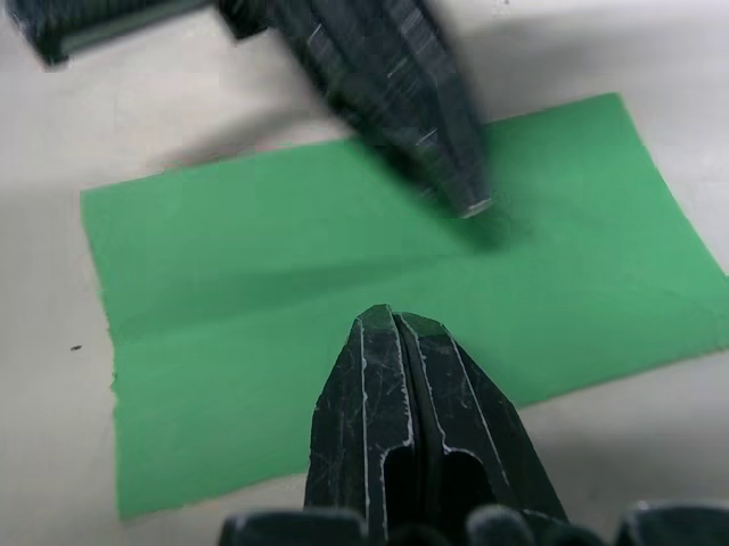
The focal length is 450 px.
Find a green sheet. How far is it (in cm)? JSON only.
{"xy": [239, 266], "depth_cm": 11.0}
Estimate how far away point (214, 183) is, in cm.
12.1
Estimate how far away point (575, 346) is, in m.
0.10
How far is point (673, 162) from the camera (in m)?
0.12
